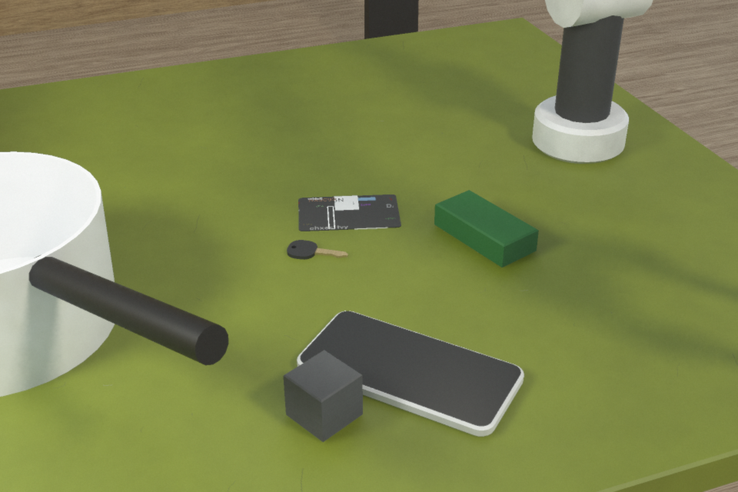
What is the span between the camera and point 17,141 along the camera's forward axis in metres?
0.93

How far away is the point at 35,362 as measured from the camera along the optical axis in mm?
628

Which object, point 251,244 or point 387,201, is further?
point 387,201

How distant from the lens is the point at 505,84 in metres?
1.04

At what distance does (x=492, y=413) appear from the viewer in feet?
1.97

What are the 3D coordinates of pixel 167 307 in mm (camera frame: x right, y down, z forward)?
(-108, 33, 513)

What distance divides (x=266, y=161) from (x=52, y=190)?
23.0 cm

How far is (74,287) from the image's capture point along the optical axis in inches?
22.04

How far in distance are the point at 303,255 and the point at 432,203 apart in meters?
0.14

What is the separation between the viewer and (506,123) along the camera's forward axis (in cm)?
96.3

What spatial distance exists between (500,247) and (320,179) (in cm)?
20.4

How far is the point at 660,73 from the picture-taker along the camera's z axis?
3.18 meters

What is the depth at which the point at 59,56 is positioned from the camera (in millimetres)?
3319

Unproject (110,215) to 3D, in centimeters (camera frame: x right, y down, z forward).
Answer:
(-22.2, -2.6, 81.8)

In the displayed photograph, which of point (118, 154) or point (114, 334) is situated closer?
point (114, 334)

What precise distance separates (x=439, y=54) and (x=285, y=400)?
0.62 metres

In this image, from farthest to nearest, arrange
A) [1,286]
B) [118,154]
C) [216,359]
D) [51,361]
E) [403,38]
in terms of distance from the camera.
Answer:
[403,38], [118,154], [51,361], [1,286], [216,359]

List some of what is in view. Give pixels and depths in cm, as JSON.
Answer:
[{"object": "block", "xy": [486, 227], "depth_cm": 75.8}, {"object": "card", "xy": [348, 213], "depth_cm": 81.8}]
